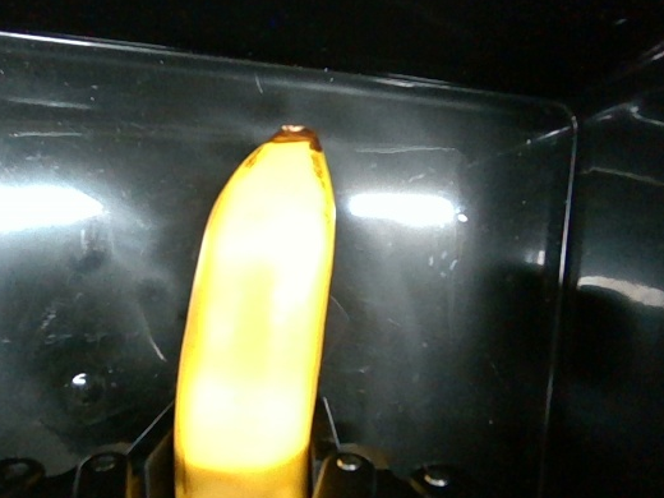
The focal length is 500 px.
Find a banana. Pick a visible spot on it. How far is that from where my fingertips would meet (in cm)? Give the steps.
Where the fingertips would meet: at (247, 442), depth: about 16.4 cm
Banana: at (256, 319), depth: about 12.3 cm
Forward = object depth - fingertip depth = 12.3 - 16.4 = -4.1 cm
Right of the fingertips: about 0.5 cm
Down from the fingertips: about -4.6 cm
Total distance = sqrt(forward^2 + right^2 + down^2) = sqrt((-4.1)^2 + 0.5^2 + (-4.6)^2) = 6.2 cm
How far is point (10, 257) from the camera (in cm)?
15.6
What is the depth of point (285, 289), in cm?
12.5
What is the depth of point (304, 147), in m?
0.135
